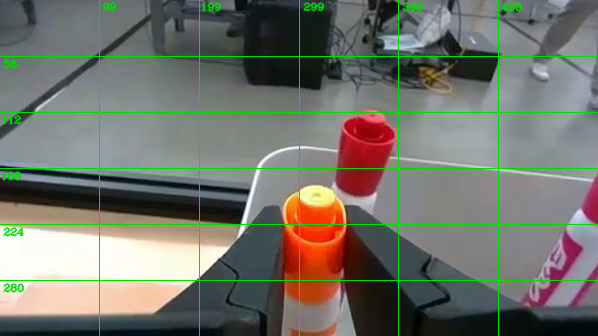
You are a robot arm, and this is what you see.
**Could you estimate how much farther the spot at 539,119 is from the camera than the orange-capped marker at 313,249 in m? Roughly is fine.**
My estimate is 2.4 m.

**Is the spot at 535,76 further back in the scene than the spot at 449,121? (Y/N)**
Y.

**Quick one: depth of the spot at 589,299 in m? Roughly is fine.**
It's roughly 0.2 m from the lens.

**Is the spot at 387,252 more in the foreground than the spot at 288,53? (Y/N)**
Y.

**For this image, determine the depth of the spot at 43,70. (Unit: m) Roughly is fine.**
Its depth is about 2.4 m.

